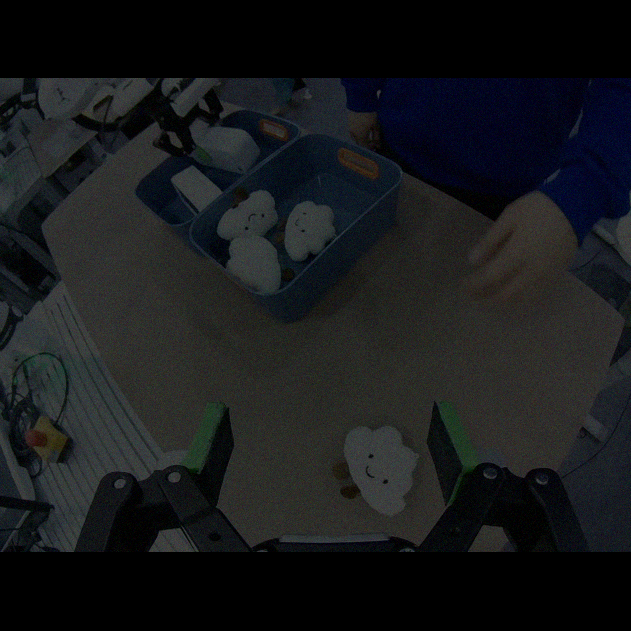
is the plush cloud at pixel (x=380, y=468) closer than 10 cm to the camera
no
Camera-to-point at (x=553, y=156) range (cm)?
47.6 cm
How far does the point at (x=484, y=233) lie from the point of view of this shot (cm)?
50.9 cm
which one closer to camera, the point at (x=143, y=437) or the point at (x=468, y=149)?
the point at (x=468, y=149)
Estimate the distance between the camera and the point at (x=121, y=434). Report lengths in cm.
62.4 cm
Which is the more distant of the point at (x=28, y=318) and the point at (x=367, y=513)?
the point at (x=28, y=318)
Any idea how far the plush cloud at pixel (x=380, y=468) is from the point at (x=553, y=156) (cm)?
57.3 cm
